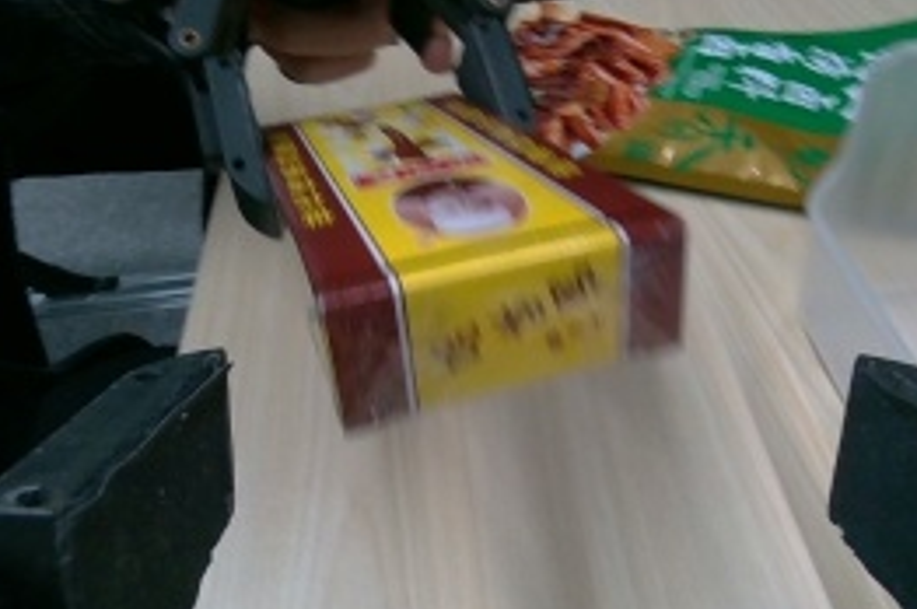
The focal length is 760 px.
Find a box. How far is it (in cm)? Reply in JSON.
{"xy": [470, 264], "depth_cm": 11.5}
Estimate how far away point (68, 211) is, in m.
1.482
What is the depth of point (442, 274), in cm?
11.4
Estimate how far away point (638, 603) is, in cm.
20.8
